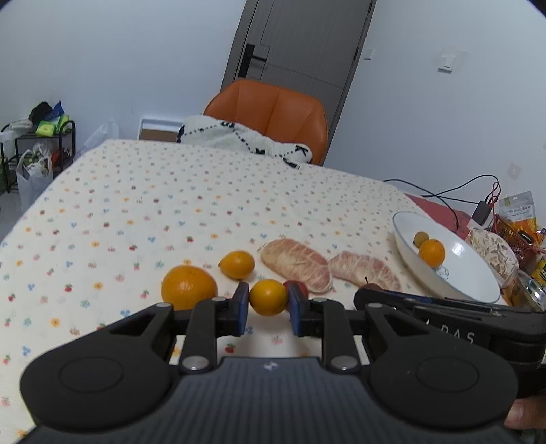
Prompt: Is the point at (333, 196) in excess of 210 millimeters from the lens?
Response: yes

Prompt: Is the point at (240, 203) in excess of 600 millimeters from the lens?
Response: no

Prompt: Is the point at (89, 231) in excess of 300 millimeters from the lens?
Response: no

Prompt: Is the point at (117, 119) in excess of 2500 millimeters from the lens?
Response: no

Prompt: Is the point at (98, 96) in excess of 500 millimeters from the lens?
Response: yes

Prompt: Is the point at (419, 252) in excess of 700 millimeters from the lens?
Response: no

